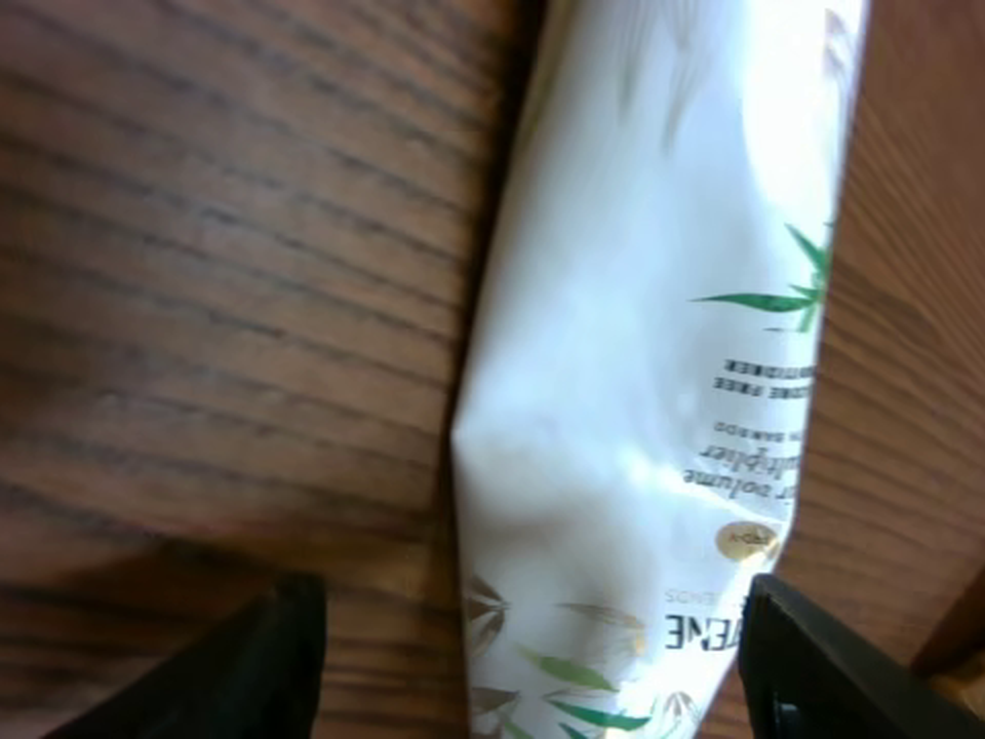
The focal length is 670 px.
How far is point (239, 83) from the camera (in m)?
0.095
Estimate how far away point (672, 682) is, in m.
0.109
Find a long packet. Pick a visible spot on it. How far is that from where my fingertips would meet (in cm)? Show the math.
Where the fingertips would meet: pixel (530, 611), depth ~ 9.5 cm
Long packet: pixel (631, 428), depth ~ 10.9 cm
Ahead = object depth - fingertip depth = 10.9 - 9.5 = 1.4 cm
Right of the fingertips ~ 1.6 cm
Down from the fingertips ~ -2.5 cm
Distance = sqrt(ahead**2 + right**2 + down**2) = sqrt(1.4**2 + 1.6**2 + (-2.5)**2) = 3.3 cm
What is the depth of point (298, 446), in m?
0.108
